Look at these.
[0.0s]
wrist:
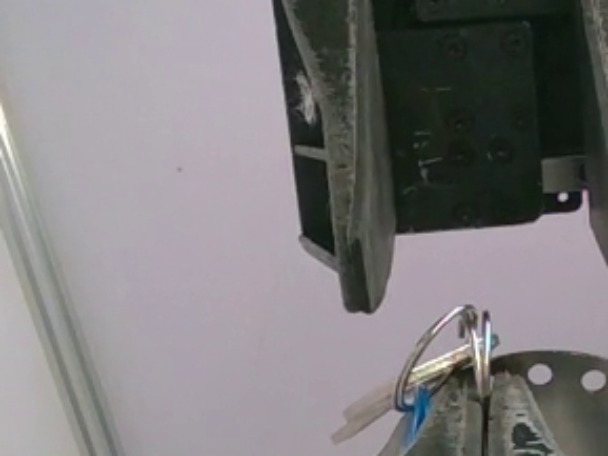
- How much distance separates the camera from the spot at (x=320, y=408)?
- 92.2 cm
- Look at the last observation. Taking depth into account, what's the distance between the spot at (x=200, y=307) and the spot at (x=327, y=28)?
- 79.5 cm
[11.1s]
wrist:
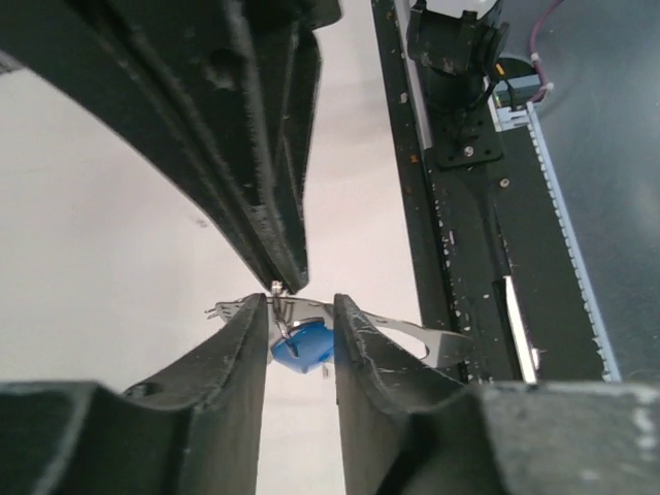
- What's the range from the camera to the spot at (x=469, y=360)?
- 43.5 cm
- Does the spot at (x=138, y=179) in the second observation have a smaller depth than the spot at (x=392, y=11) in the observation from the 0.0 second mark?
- no
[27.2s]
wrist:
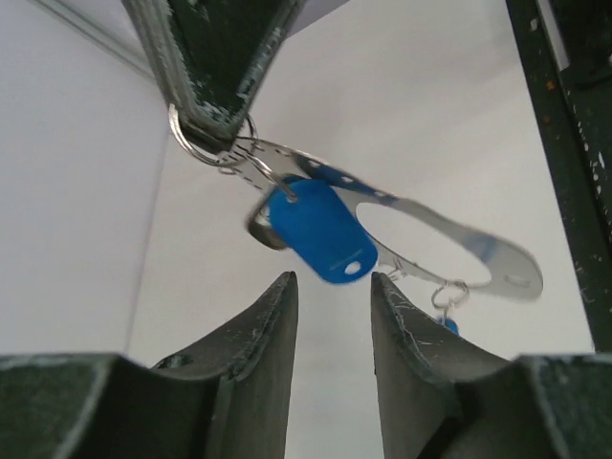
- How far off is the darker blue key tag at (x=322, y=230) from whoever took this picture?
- 12.8 cm
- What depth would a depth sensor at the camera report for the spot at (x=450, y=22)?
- 53.7 cm
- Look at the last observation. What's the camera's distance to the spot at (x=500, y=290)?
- 38.1 cm
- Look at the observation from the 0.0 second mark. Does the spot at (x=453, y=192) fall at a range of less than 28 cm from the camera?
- yes
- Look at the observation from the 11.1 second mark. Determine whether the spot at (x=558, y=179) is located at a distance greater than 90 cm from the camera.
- no
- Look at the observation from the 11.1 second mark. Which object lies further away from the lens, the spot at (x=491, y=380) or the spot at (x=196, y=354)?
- the spot at (x=491, y=380)
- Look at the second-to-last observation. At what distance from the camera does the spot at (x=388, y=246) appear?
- 49.8 cm
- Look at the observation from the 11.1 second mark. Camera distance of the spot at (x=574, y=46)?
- 54.8 cm
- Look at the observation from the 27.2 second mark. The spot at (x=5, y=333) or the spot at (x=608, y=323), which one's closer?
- the spot at (x=608, y=323)
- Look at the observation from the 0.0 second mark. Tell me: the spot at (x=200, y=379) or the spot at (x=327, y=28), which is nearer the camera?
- the spot at (x=327, y=28)
